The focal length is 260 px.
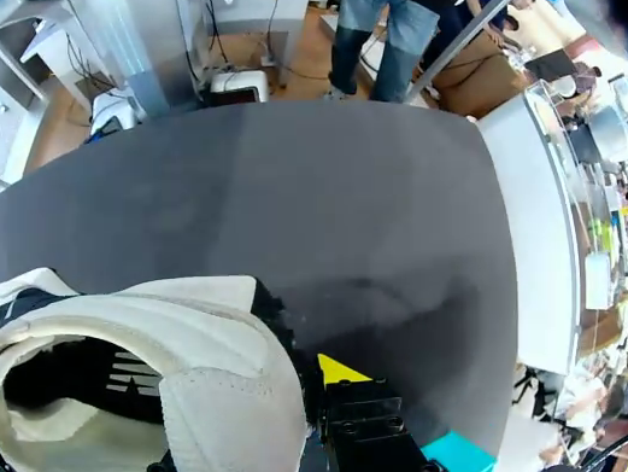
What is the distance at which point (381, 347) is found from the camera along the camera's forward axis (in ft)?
1.117

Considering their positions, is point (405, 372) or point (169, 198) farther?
point (405, 372)

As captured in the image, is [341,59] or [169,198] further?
[341,59]

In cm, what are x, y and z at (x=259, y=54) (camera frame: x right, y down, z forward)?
(-29.4, -109.1, 122.1)

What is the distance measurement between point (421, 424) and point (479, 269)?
304 millimetres

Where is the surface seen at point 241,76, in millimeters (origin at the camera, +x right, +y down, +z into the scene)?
(-263, -623, 820)

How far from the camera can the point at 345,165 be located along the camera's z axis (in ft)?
1.219

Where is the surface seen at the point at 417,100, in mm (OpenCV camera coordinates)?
(675, -876, 1384)

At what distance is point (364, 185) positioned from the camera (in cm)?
37.4

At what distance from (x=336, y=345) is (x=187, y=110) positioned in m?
0.844

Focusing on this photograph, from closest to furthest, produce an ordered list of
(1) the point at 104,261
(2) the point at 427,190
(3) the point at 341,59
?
1. (1) the point at 104,261
2. (2) the point at 427,190
3. (3) the point at 341,59

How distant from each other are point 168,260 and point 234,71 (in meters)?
0.875

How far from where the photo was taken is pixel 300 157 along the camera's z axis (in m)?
0.357

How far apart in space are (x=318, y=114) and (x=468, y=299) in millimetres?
409

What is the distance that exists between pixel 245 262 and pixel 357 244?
15.5cm

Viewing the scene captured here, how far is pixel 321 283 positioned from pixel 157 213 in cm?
24.3

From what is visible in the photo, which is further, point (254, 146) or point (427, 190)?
point (427, 190)

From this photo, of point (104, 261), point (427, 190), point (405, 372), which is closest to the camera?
point (104, 261)

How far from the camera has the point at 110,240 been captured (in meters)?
0.275

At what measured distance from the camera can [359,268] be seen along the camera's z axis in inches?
13.81

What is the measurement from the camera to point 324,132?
0.374 meters

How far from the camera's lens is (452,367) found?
366 millimetres

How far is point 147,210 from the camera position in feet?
0.968
